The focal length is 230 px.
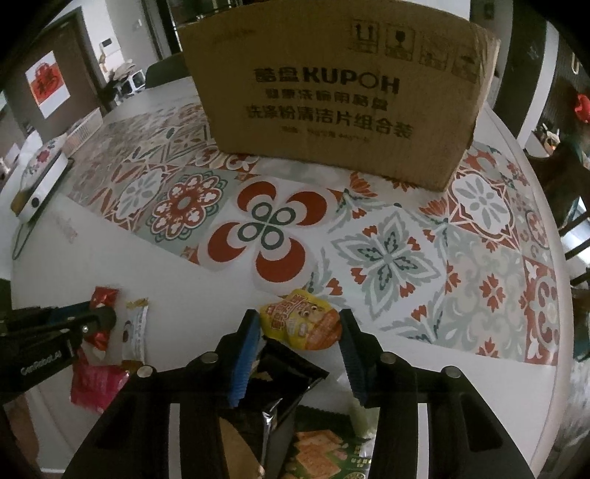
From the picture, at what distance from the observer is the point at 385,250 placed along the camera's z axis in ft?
0.485

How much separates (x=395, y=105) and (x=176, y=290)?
200 mm

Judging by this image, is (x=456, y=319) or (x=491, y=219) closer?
(x=456, y=319)

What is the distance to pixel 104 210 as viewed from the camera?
210 millimetres

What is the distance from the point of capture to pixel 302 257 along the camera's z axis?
151 millimetres

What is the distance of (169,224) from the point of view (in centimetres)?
17.9

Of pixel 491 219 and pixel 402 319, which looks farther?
pixel 491 219

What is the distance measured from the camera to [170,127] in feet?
0.975

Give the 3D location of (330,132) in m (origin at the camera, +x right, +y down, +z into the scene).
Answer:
(0.025, -0.095, 0.158)

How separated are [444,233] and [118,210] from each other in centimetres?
33.4

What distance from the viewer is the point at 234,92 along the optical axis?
0.145 meters

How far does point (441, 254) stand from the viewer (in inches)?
5.56

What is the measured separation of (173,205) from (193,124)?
0.595ft

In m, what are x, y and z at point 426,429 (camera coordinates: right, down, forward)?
(0.075, 0.103, 0.086)

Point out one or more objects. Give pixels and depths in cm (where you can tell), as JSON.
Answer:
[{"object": "red packet", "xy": [105, 295], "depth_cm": 13.5}, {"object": "black packet", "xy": [291, 369], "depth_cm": 10.6}, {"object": "large cardboard box", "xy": [332, 96], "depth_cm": 12.9}, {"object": "green cracker packet", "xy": [325, 453]}, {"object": "patterned tablecloth", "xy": [387, 254], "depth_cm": 14.6}]

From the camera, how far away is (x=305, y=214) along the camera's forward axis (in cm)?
16.8

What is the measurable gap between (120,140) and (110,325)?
431 millimetres

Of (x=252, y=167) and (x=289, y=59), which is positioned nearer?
(x=289, y=59)
